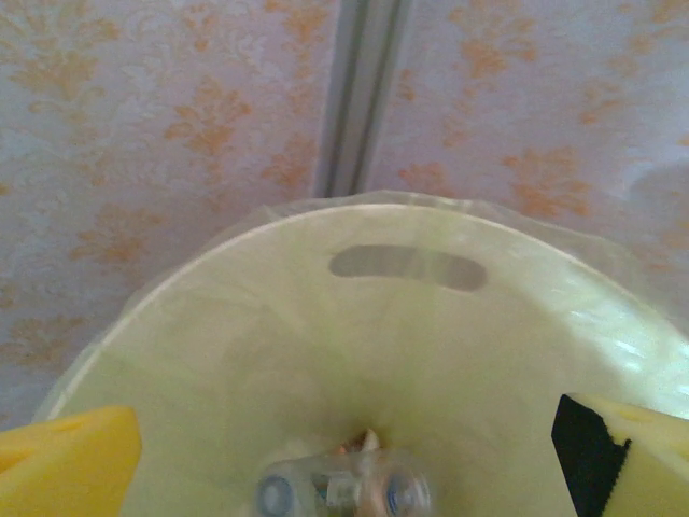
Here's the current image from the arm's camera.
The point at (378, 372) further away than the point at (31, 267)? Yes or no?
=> yes
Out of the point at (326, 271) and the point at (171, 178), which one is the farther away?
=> the point at (171, 178)
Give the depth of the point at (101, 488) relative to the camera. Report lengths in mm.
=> 84 mm
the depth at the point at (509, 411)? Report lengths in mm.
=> 256 mm
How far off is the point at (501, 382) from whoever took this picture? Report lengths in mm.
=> 252 mm
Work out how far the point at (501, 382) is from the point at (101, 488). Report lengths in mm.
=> 223 mm
